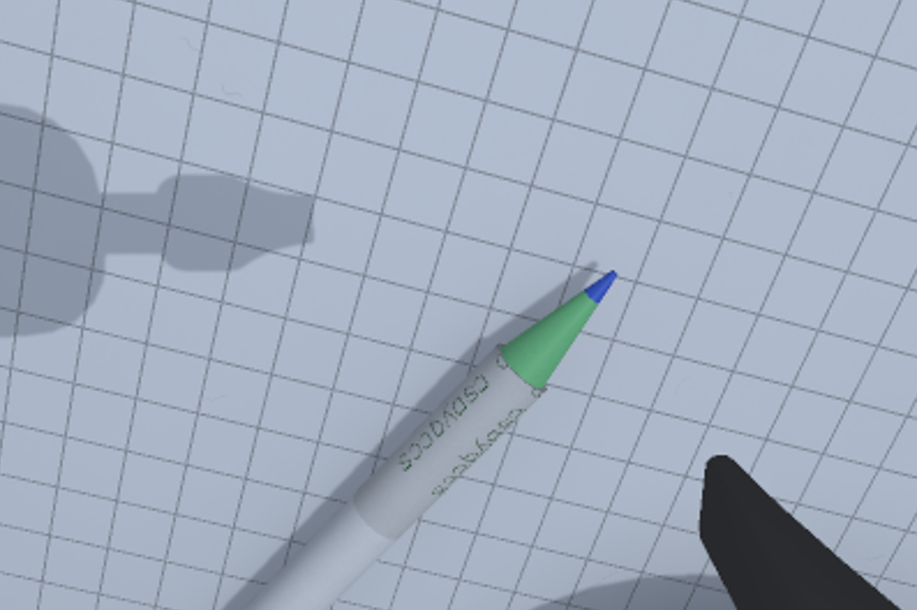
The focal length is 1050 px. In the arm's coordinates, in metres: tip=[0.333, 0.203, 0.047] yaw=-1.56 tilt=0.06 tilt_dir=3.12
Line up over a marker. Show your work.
Marker: at (396, 495)
Going straight down, the gripper lands at: (361, 176)
Gap right in the image ~ 0.007 m
Gap up in the image ~ -0.072 m
Image right, in the arm's axes = (cos(yaw), sin(yaw)) = (cos(-1.56), sin(-1.56)) = (0.011, -1.000)
Image up, in the arm's axes = (-sin(yaw), cos(yaw)) = (1.000, 0.011)
Move = gap right * image right + gap up * image up = 0.007 * (0.011, -1.000) + (-0.072) * (1.000, 0.011) = (-0.072, -0.008) m
New position = tip + move = (0.333, 0.203) + (-0.072, -0.008) = (0.261, 0.195) m
Distance to move = sqrt((-0.072)**2 + (-0.008)**2) = 0.072 m
Lined up already (within 0.02 m)? 0.072 >= 0.02, so no
